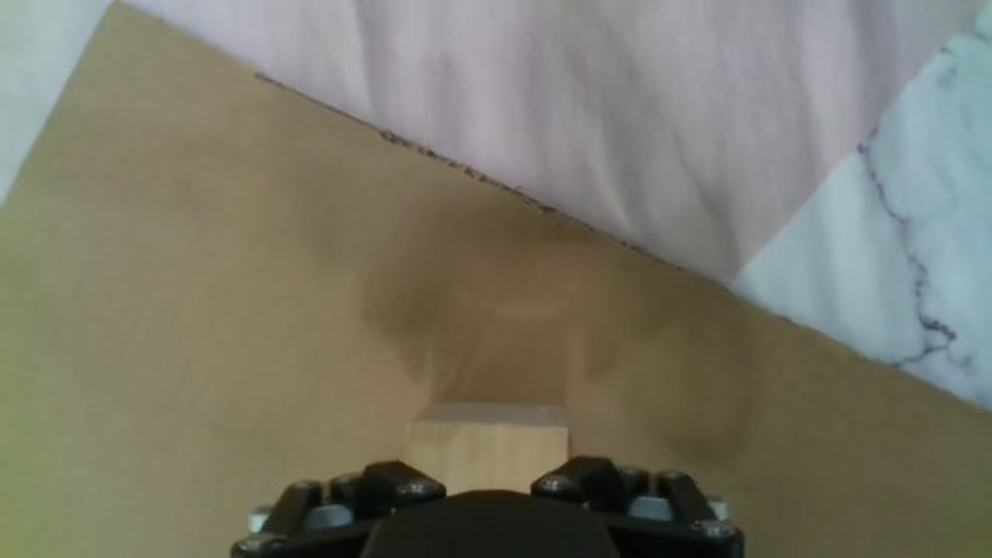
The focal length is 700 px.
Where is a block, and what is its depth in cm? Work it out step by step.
Pixel: (484, 447)
Opposite edges: (405, 448), (568, 448)
Size in pixels = 568 - 405 = 163 px
Physical size ≈ 5.9 cm
Distance = focal length · physical size / size in pixels = 700 · 5.9 / 163 = 25.3 cm
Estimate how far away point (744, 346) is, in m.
0.313
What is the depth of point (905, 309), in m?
0.316
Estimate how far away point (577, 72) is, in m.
0.323
